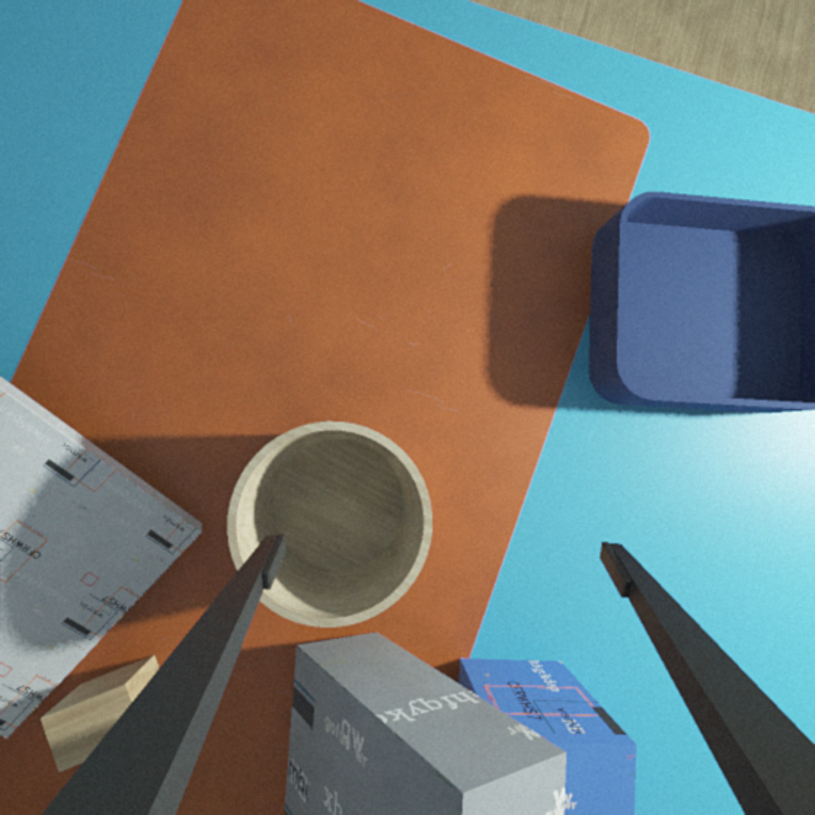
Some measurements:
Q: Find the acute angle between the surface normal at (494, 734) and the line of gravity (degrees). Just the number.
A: 90
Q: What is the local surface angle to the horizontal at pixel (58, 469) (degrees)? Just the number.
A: 20
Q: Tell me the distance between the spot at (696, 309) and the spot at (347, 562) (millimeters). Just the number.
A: 256
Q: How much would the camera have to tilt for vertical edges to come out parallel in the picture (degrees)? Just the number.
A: 84
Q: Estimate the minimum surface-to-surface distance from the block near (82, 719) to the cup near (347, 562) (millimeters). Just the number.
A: 85
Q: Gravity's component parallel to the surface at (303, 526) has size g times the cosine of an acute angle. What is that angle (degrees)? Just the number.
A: 90
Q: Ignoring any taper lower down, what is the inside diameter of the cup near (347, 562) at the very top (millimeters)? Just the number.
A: 80
